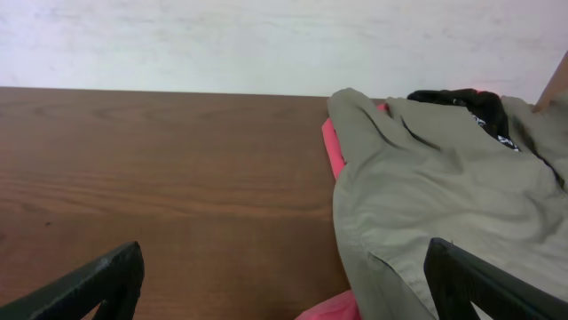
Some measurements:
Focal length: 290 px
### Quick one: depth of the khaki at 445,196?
31.9 cm

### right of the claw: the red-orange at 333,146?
yes

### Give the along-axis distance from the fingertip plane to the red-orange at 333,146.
32.4 cm

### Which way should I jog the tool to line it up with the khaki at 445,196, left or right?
right

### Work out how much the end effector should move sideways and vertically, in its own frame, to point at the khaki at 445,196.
right by 18.1 cm, down by 9.9 cm

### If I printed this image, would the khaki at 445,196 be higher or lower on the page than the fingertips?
higher

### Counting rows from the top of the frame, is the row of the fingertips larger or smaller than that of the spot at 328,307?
smaller

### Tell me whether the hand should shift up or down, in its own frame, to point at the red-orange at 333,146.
down

